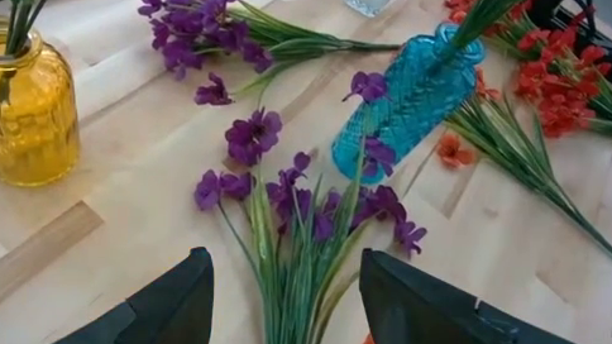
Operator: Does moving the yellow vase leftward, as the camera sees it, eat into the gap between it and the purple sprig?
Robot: no
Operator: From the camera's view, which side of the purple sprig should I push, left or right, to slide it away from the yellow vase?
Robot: left
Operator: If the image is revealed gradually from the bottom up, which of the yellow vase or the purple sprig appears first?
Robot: the purple sprig
